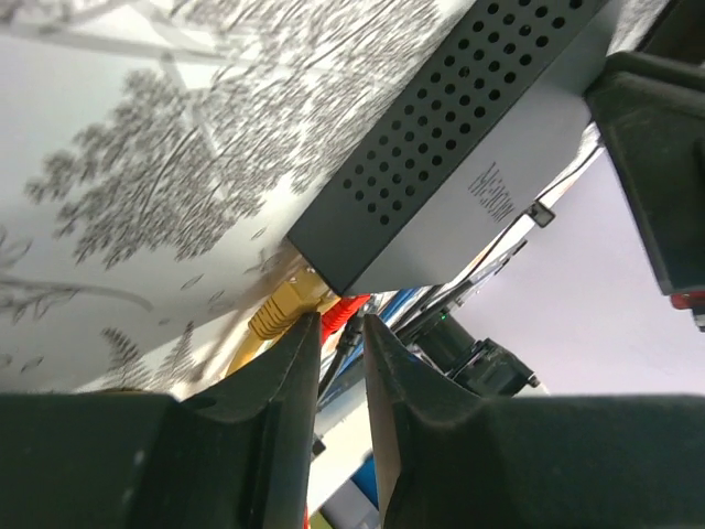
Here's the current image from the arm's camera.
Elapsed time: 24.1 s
Input: Please report the left/right offset of the yellow plug near (281, 309) from the gripper.
Output: 1.9 cm left.
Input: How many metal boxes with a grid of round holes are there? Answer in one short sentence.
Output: There is one metal box with a grid of round holes.
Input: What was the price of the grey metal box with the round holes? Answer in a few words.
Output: Can't tell from the photo.
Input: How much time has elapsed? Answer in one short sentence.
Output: The elapsed time is 24.1 s.
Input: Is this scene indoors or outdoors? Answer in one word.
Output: Indoors
